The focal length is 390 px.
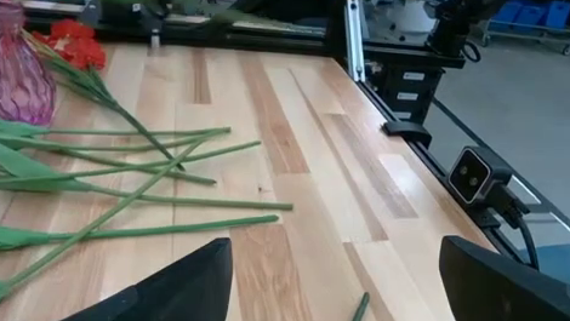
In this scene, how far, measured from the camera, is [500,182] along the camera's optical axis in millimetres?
349

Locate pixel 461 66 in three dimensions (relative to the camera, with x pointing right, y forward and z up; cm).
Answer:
(36.2, 79.9, 19.4)

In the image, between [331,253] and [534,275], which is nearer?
[534,275]

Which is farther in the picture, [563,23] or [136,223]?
[563,23]

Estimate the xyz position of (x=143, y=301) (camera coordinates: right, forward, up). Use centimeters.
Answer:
(-2.4, 6.7, -2.4)

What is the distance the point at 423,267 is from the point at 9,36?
16.32 inches

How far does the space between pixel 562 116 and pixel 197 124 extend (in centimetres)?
360.4

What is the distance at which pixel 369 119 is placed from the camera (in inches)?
20.95

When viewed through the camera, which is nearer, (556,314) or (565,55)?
(556,314)

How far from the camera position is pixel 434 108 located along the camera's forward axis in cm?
295.2

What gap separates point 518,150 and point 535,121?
67.5cm

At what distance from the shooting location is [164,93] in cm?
51.6

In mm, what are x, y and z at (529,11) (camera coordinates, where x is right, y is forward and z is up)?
(3022, 4793, 1844)

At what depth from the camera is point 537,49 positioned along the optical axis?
5.041 meters

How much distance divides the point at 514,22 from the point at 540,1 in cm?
43.7

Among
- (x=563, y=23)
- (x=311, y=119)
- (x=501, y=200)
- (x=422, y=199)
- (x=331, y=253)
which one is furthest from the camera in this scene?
(x=563, y=23)

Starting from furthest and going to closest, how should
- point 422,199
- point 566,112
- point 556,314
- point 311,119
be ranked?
1. point 566,112
2. point 311,119
3. point 422,199
4. point 556,314

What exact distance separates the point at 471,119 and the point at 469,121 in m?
0.039

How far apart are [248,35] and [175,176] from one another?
1.375 feet

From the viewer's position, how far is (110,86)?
20.09 inches

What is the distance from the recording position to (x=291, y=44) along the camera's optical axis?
719 millimetres

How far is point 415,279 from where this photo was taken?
297mm

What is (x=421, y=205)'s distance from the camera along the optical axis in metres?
0.380
